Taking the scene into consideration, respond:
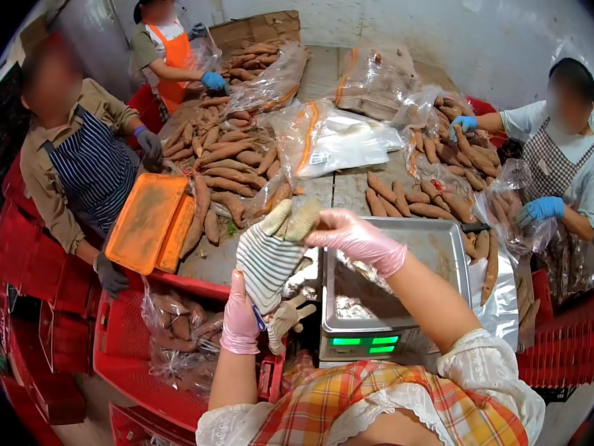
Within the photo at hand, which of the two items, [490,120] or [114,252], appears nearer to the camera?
[114,252]

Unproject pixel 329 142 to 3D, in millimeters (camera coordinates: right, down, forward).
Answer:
(113, -285, 768)

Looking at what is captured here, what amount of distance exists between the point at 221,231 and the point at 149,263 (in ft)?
0.734

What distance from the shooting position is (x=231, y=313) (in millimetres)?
281

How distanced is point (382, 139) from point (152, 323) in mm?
981

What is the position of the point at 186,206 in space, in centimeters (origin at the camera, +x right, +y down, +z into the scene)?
(-31.5, -4.6, 59.7)

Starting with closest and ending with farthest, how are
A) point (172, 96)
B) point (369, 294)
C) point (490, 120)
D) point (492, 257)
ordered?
point (369, 294), point (492, 257), point (490, 120), point (172, 96)

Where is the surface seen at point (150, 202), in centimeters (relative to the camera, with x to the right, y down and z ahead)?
(-43.7, -6.0, 57.3)

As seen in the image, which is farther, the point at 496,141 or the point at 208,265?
the point at 496,141

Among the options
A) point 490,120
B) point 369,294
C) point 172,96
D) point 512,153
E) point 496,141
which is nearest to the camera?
point 369,294

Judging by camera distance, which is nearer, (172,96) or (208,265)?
(208,265)

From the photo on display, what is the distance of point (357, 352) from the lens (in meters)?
0.427

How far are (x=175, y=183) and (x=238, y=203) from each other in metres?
0.203

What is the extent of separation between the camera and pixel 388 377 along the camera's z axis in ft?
0.786

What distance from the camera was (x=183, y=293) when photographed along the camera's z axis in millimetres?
650

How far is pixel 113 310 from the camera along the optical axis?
0.531m

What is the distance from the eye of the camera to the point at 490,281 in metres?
0.463

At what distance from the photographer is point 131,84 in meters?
1.536

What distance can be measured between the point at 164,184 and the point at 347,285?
0.567 metres

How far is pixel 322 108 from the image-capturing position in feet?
2.387

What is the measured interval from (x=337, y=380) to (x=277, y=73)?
99.4cm

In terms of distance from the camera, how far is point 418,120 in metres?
0.700

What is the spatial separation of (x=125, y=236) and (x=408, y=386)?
729 mm
